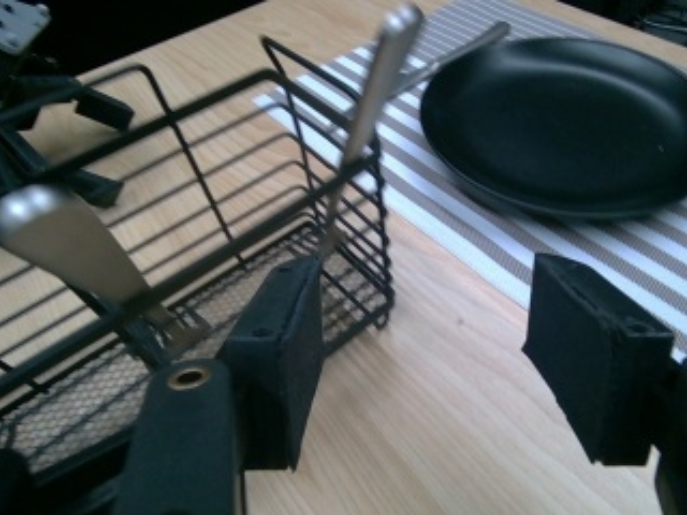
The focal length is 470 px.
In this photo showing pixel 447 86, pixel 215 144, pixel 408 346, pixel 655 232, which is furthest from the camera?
pixel 215 144

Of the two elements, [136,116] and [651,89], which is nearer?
[651,89]

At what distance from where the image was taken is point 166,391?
6.5 cm

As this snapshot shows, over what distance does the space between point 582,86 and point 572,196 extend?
0.130m

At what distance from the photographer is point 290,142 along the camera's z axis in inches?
14.91

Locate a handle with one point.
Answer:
[378, 74]

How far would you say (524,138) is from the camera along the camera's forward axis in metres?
0.334

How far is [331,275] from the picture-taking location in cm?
28.1

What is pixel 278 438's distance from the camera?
0.075 meters

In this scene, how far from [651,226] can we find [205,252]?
11.44 inches

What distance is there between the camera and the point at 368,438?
8.98 inches

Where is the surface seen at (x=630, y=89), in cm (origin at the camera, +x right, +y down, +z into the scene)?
(22.7, -13.4, 34.8)

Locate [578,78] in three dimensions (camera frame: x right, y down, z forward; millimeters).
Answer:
(194, -149, 368)

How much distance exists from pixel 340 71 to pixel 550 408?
1.124 ft

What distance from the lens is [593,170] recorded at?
30.6 cm

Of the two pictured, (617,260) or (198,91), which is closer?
(617,260)

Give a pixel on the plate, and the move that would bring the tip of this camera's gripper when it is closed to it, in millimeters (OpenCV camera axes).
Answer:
[580, 119], offset (161, -112, 228)

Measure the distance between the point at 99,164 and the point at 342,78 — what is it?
0.216m

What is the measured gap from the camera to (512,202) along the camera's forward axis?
0.274 metres
